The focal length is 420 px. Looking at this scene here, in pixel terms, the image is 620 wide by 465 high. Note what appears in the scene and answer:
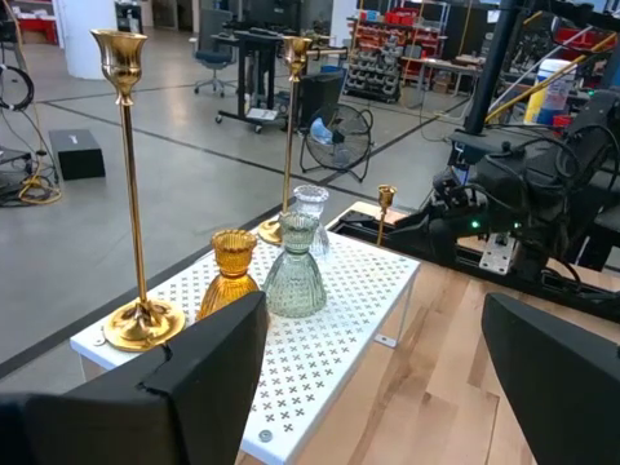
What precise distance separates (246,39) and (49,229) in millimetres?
2494

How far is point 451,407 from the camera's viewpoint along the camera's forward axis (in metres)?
0.515

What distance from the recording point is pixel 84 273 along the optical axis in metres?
2.027

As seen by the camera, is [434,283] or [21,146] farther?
[21,146]

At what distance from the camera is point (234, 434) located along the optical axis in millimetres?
85

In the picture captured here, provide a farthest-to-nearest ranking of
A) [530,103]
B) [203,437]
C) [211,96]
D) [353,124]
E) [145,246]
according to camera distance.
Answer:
[211,96], [353,124], [145,246], [530,103], [203,437]

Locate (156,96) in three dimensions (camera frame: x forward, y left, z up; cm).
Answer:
(488.1, 172.7, 154.8)

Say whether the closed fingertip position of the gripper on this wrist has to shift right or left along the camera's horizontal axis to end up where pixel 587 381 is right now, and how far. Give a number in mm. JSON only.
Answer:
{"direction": "right", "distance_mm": 28}

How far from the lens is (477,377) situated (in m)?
0.560

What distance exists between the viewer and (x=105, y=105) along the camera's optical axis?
13.953 ft

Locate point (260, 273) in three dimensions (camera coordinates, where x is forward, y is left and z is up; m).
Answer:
(0.493, 0.057, -0.047)

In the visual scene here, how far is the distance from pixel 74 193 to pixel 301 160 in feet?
5.295

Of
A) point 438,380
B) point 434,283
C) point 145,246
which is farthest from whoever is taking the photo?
point 145,246

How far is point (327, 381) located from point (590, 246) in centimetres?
87.1

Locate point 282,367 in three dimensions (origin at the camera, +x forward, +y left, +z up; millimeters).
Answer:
(364, 23, -117)

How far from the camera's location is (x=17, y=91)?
103.93 inches

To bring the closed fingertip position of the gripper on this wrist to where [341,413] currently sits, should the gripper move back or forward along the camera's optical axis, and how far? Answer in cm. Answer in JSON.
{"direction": "forward", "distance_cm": 39.1}

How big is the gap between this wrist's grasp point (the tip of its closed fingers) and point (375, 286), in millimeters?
382

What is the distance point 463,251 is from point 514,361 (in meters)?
0.796

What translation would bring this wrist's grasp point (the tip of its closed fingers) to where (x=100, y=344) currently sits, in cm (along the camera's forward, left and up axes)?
(23.9, 18.7, -7.0)

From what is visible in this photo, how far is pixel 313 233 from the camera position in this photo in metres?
0.377

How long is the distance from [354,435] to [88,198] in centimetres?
266.5

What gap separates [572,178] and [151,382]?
640 millimetres

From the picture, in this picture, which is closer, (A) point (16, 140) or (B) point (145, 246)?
(B) point (145, 246)

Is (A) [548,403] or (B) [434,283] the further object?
(B) [434,283]

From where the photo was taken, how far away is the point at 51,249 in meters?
2.167

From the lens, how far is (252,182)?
3.048 m
